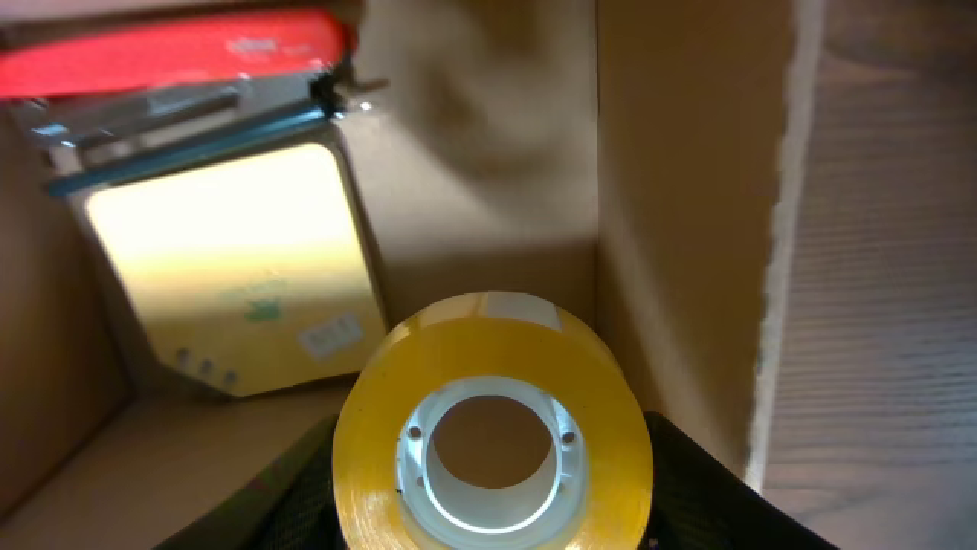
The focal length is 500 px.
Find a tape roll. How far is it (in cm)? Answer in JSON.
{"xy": [493, 346], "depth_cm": 7.2}
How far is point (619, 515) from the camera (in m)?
0.071
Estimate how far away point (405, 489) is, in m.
0.074
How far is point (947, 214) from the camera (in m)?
0.184
